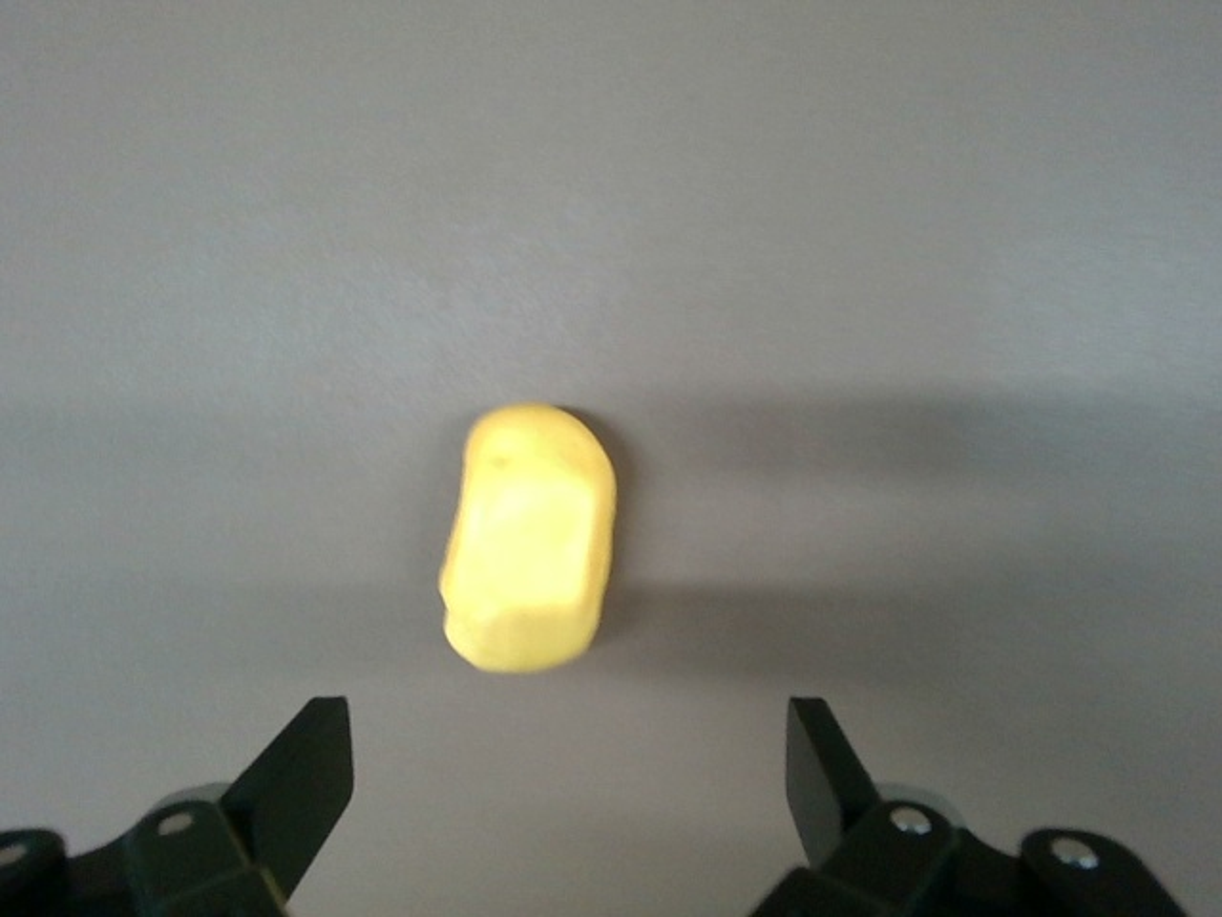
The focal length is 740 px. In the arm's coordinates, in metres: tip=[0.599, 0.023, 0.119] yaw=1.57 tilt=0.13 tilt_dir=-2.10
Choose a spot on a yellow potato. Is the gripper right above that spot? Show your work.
Yellow potato: pixel (527, 558)
Going straight down, the gripper lands at: (624, 627)
Gap right in the picture ≈ -0.023 m
Gap up in the picture ≈ 0.034 m
Picture right, in the arm's axes = (cos(yaw), sin(yaw)) = (cos(1.57), sin(1.57)) = (0.001, 1.000)
Picture up, in the arm's axes = (-sin(yaw), cos(yaw)) = (-1.000, 0.001)
Move = gap right × picture right + gap up × picture up = -0.023 × (0.001, 1.000) + 0.034 × (-1.000, 0.001) = (-0.034, -0.023) m
Goal = tip + move = (0.599, 0.023) + (-0.034, -0.023) = (0.565, 0.000) m
Distance to move = √((-0.034)² + (-0.023)²) = 0.041 m
Lined up (within 0.02 m)? 0.041 ≥ 0.02, so no
